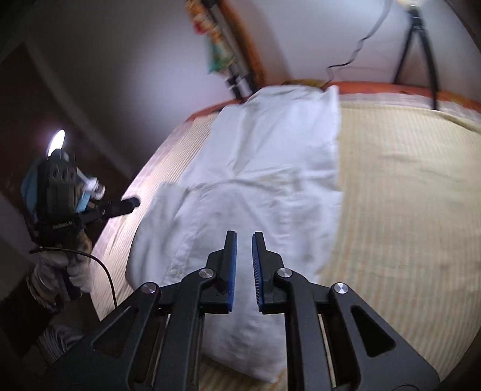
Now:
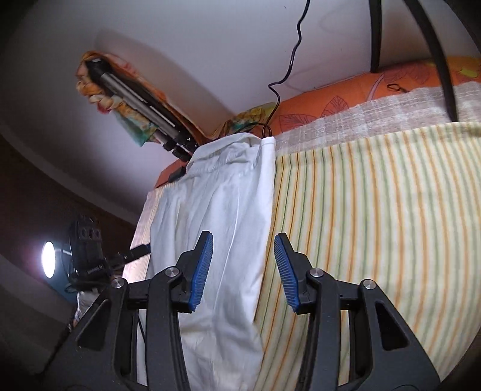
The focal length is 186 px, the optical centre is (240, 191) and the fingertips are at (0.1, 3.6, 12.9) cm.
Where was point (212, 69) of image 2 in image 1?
[295, 41]
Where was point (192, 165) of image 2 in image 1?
[255, 97]
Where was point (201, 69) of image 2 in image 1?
[287, 37]
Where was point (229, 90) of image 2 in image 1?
[298, 58]
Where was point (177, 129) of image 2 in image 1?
[248, 70]
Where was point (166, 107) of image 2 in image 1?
[248, 51]
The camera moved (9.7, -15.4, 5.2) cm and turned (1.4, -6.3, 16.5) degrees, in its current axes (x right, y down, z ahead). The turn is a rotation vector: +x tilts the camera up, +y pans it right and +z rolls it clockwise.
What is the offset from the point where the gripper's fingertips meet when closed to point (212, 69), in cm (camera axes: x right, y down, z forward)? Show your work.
In image 1: (295, 41)
Lens distortion: too large to triangulate
Depth ≈ 23.6 cm
Right of the camera ≈ -4.2 cm
Down from the camera ≈ -18.6 cm
From the fingertips = (right, down, depth) − fingertips = (-4.2, -18.6, 23.6) − (0.1, 3.6, 12.9) = (-4.3, -22.2, 10.7) cm
Is that point where the fingertips would close? no
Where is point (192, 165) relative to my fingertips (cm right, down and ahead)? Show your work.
In image 1: (255, 97)
Lens distortion: too large to triangulate
Depth ≈ 32.1 cm
Right of the camera ≈ -8.6 cm
Down from the camera ≈ -4.6 cm
From the fingertips = (right, down, depth) − fingertips = (-8.6, -4.6, 32.1) − (0.1, 3.6, 12.9) = (-8.7, -8.2, 19.2) cm
Is that point where the fingertips would close? no
